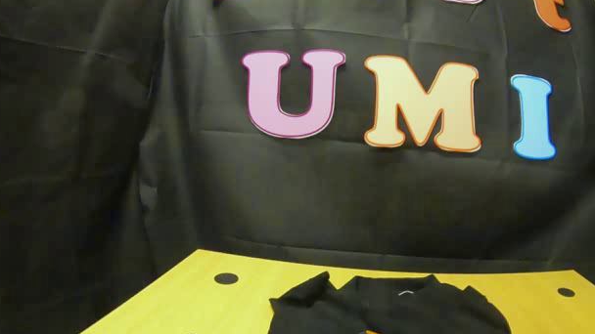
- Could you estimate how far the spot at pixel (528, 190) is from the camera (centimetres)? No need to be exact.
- 73 centimetres
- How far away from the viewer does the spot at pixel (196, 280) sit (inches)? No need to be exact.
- 23 inches
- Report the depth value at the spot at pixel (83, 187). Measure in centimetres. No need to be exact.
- 66 centimetres
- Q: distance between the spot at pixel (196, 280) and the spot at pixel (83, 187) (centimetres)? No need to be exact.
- 41 centimetres
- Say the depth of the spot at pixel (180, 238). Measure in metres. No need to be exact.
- 0.95 metres
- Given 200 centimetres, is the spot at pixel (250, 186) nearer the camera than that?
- Yes
